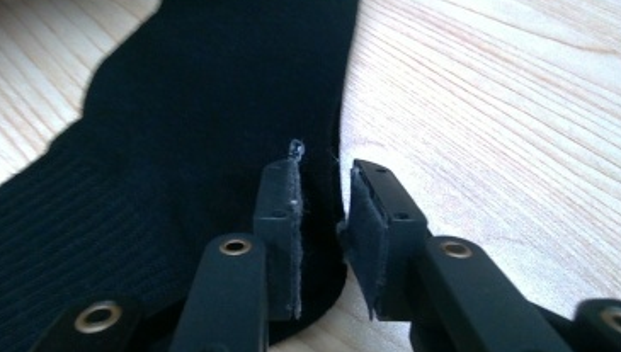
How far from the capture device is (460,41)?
0.153m

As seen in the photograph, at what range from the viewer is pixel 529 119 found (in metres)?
0.137

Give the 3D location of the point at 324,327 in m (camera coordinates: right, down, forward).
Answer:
(0.004, 0.042, 0.103)

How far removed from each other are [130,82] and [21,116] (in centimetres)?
4.5

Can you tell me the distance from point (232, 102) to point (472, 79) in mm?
92

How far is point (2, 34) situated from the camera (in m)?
0.147

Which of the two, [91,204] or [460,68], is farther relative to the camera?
[460,68]

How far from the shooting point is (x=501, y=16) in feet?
0.523

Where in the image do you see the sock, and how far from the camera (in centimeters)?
(189, 128), 11.4 centimeters

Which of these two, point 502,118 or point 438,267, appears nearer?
point 438,267

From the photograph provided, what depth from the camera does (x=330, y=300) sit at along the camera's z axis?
9.6 centimetres

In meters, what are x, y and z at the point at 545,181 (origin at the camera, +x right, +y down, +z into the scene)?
(0.078, 0.002, 0.126)

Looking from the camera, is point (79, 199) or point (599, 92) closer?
point (79, 199)

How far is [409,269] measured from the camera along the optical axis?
74 millimetres

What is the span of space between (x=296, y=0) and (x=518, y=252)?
12.3 cm

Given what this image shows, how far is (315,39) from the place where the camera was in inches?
5.51

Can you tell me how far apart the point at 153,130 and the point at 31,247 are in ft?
0.150

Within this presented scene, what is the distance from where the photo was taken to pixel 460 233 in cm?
11.7
